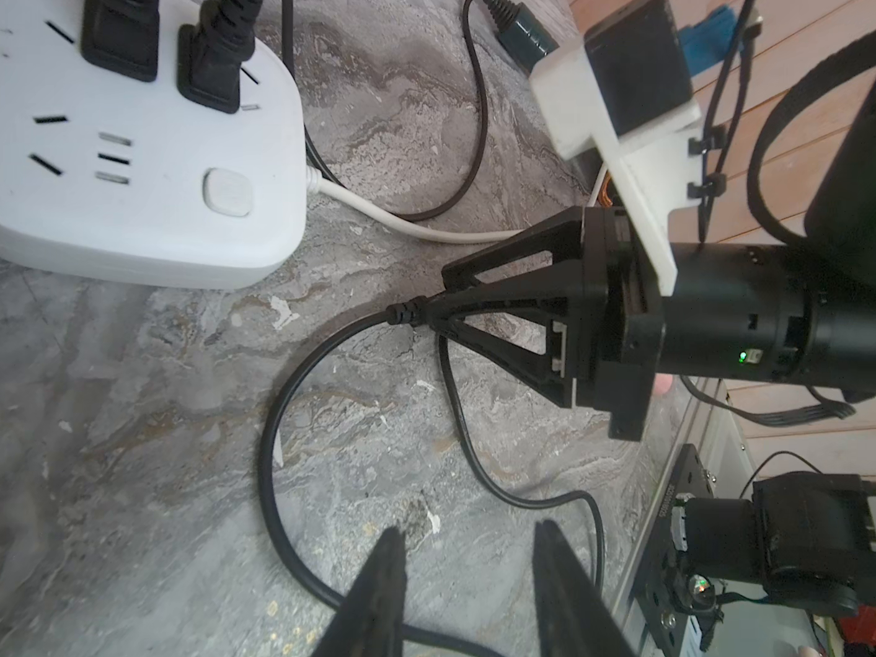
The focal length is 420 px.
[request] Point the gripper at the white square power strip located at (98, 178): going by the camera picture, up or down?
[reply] Up.
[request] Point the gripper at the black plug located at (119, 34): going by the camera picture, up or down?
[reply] Up.
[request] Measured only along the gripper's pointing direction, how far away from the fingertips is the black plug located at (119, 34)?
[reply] 8.4 centimetres.
